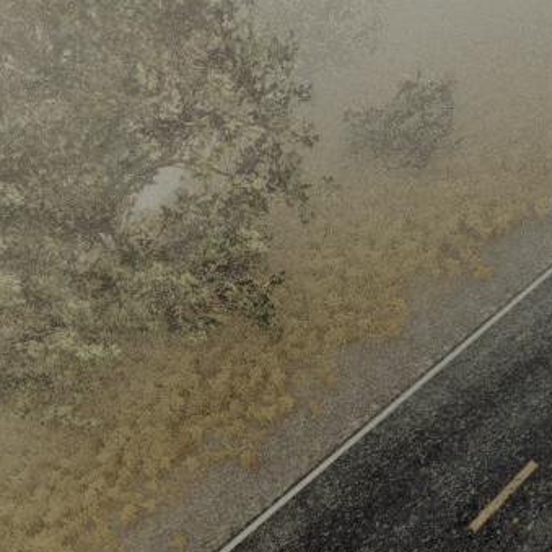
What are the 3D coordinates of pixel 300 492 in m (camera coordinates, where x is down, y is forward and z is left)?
(5.34, 12.10, -0.61)

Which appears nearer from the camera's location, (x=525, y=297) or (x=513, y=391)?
(x=513, y=391)

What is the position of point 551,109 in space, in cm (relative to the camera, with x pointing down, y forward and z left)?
(-761, 2586, -1307)

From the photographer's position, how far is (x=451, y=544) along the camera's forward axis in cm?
1008

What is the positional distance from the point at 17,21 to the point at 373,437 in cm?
1275

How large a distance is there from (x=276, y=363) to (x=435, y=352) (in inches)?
189

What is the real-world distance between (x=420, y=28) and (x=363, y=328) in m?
33.6

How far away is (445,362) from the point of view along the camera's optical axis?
14457 millimetres

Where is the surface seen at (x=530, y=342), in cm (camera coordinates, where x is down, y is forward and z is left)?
(192, 1418, -706)

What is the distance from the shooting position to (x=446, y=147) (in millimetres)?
25035

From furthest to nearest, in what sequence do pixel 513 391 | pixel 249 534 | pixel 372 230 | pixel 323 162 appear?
1. pixel 323 162
2. pixel 372 230
3. pixel 513 391
4. pixel 249 534

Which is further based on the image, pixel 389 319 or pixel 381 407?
pixel 389 319

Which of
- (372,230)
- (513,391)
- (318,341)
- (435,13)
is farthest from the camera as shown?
(435,13)

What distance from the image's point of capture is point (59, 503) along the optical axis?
1339 centimetres

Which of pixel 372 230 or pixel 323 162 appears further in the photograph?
pixel 323 162

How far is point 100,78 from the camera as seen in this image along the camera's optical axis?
42.3ft

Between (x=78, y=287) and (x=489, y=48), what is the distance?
32.1m

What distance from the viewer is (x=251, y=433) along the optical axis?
14238 mm

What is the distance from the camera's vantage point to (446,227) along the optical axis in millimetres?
20469

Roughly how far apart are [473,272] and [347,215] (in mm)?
6335

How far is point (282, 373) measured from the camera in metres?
16.1

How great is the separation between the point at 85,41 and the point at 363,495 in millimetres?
12111

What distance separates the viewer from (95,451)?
50.5 ft
